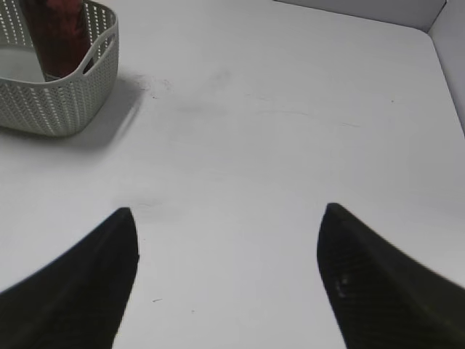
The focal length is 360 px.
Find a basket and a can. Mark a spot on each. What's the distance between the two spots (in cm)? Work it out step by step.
Basket: at (62, 99), depth: about 33.5 cm
Can: at (54, 33), depth: about 35.0 cm
Difference in the image plane: about 6.8 cm
Depth difference = 35.0 - 33.5 = 1.5 cm
Distance = sqrt(difference in the image plane^2 + depth difference^2) = sqrt(6.8^2 + 1.5^2) = 7.0 cm
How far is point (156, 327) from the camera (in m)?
0.289
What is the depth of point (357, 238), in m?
0.096
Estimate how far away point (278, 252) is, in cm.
34.0
